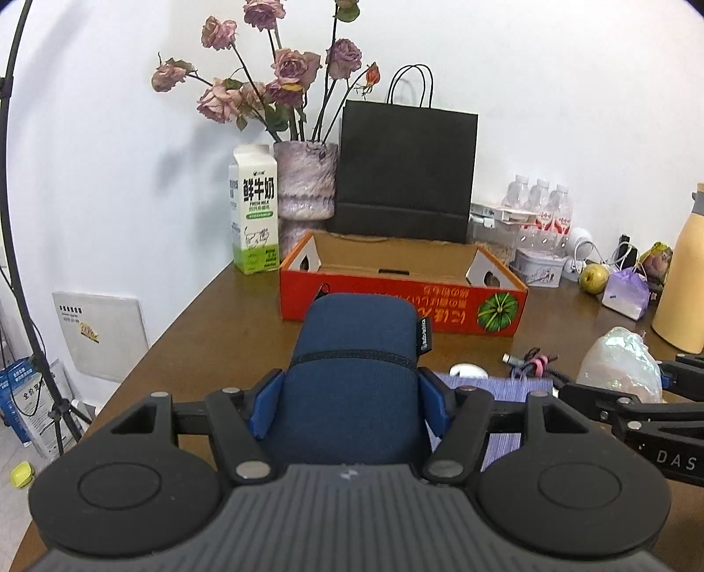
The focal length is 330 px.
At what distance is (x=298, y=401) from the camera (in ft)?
0.40

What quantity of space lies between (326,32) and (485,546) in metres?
0.79

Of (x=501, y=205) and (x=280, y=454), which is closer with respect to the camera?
(x=280, y=454)

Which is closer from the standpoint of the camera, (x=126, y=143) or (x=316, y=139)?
(x=316, y=139)

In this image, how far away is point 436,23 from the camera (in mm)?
524

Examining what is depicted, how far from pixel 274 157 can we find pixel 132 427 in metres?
0.57

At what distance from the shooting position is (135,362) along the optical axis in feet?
2.83

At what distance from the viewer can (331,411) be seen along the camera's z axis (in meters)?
0.12

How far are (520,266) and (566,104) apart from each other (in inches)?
17.61

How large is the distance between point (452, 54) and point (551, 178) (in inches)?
14.77

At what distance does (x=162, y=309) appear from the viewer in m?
0.80

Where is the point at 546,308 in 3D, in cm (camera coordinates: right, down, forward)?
(34.8, 2.7, 51.1)

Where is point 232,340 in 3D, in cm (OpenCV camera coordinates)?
(-14.2, 5.6, 37.3)

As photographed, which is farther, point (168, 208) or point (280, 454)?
point (168, 208)

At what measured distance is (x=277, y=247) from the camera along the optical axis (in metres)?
0.59

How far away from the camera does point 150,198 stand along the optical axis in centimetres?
68.1

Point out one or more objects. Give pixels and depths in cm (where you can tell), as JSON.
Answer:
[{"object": "yellow flask", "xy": [684, 282]}, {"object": "black paper bag", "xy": [405, 172], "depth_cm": 56.6}, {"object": "navy blue fabric pouch", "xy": [357, 365], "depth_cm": 13.2}, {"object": "green fruit", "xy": [594, 278], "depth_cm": 56.7}, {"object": "open red cardboard box", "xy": [447, 302], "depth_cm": 39.5}, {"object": "milk carton", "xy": [255, 211], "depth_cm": 54.3}]

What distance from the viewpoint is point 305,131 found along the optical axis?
613 millimetres
